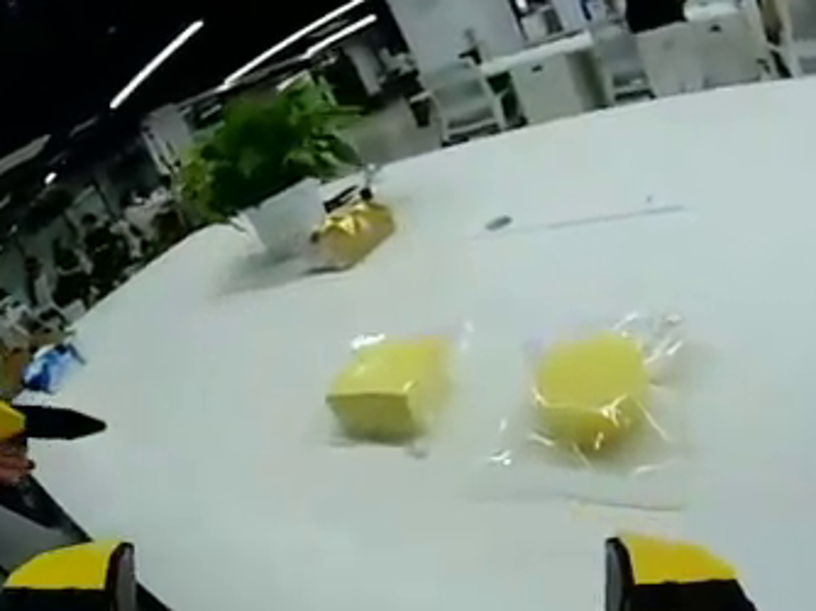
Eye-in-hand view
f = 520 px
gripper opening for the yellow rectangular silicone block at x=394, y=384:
9.5 cm
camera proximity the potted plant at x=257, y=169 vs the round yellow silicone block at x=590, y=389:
The round yellow silicone block
